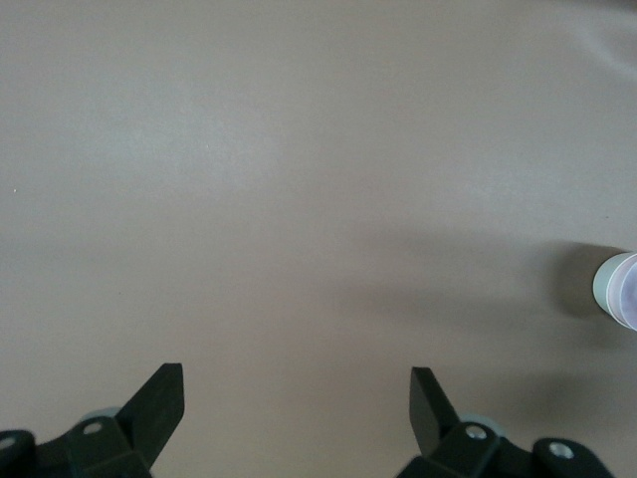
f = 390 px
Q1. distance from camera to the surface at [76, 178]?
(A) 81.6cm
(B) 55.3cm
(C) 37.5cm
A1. (B) 55.3cm

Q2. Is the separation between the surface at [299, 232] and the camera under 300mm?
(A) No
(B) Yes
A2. (A) No

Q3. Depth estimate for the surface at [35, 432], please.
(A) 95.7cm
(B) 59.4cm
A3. (B) 59.4cm

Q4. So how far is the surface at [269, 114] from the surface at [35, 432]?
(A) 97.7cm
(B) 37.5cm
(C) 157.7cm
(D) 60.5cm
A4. (D) 60.5cm

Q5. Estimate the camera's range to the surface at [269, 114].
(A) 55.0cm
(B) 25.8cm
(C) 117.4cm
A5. (A) 55.0cm

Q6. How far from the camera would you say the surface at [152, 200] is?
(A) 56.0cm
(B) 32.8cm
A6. (A) 56.0cm

